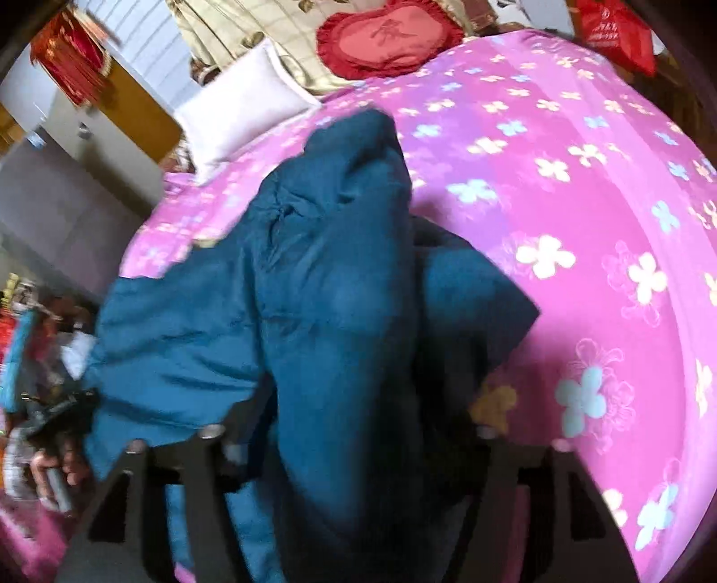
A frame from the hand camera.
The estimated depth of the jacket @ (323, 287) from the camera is 0.102 metres.
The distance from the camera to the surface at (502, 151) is 0.217 metres.
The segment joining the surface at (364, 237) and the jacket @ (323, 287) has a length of 0.025 metres.
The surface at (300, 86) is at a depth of 0.584 metres.
